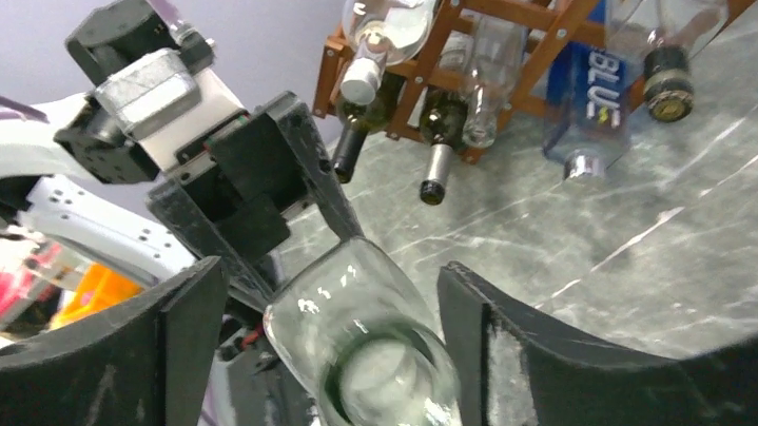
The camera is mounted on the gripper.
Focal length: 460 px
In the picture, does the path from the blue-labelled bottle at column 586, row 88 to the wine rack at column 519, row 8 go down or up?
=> up
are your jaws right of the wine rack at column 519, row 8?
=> no
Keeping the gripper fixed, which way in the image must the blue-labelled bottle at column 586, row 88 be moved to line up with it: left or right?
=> left
